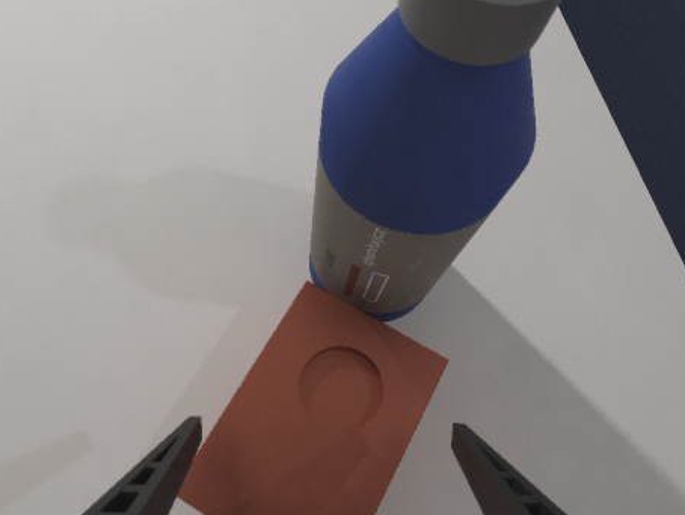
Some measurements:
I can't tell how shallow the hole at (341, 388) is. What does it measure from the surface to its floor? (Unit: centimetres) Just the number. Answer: 0.6
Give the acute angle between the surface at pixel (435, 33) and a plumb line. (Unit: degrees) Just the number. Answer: 0
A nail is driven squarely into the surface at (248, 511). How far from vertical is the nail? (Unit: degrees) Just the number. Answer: 0
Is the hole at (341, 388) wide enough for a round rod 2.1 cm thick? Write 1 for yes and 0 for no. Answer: 1
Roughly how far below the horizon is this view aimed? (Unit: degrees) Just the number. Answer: 65
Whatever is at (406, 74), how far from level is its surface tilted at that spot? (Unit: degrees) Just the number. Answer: 61
